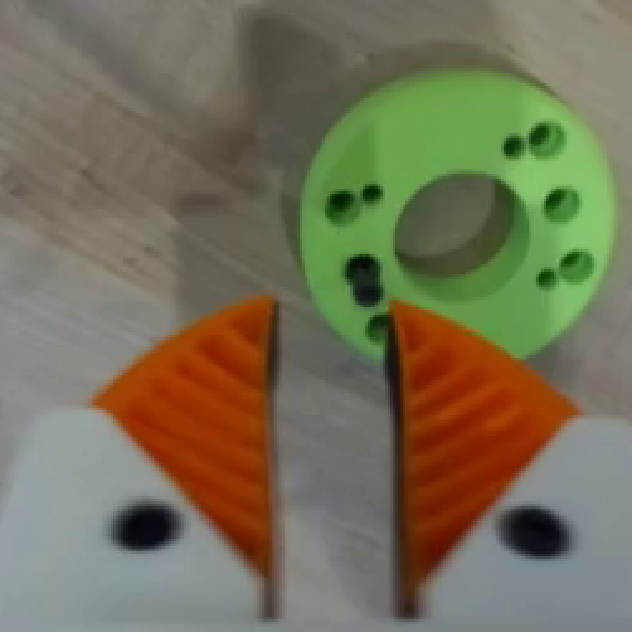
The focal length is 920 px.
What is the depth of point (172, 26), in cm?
24.5
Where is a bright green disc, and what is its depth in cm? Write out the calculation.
Pixel: (451, 122)
Endpoints: (300, 214), (615, 214)
Apparent span = 615 - 300 = 315 px
True span ≈ 8.8 cm
Distance = focal length * true span / apparent span = 920 * 8.8 / 315 = 25.7 cm
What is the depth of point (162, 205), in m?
0.266
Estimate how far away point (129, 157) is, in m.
0.259
